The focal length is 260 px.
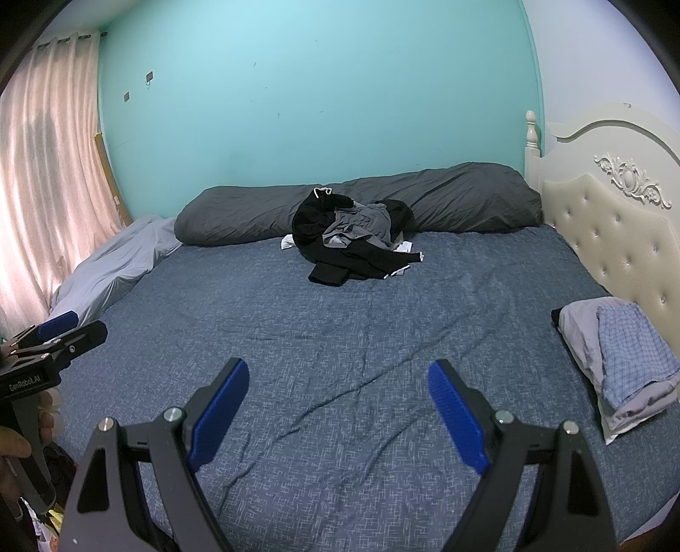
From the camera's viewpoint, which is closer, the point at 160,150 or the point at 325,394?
the point at 325,394

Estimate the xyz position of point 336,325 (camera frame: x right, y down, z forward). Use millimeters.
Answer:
(-7, 88, 670)

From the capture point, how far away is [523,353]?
1.590ft

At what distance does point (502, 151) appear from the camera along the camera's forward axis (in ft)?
3.266

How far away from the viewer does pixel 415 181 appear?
104.2 centimetres

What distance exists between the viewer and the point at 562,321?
0.459m

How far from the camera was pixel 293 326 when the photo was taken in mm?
683

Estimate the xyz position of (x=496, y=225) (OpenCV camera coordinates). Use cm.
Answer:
(65.5, -27.6, 92.3)

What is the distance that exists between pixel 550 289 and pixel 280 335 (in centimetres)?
82.2

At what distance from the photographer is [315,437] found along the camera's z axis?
43.3cm

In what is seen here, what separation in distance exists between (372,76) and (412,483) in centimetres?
146.3

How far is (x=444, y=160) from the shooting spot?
1.101m

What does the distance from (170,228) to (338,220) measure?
3.382 feet

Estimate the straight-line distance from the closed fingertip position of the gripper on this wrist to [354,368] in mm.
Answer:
442

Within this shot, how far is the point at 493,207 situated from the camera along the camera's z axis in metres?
0.889

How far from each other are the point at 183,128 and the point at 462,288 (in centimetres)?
167.7

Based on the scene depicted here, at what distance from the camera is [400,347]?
57.8cm

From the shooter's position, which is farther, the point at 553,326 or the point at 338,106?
the point at 338,106

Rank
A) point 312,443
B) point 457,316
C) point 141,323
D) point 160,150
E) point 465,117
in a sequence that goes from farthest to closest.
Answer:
point 160,150 → point 465,117 → point 141,323 → point 457,316 → point 312,443

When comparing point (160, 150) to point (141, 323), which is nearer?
point (141, 323)

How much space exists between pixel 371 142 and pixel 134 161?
1.630 metres

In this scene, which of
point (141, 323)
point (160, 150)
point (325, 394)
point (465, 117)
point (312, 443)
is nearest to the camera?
point (312, 443)

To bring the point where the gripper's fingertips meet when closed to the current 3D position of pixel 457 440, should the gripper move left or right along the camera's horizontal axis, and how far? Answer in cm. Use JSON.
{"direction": "right", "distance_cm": 4.3}

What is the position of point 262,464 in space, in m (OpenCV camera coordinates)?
(-0.139, 0.315, 0.386)

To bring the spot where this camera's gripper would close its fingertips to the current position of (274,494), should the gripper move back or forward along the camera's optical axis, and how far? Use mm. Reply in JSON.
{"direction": "forward", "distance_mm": 200}

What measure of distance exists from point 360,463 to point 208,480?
285 millimetres

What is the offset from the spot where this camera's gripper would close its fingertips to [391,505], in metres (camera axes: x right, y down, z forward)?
(0.080, 0.295, 0.170)
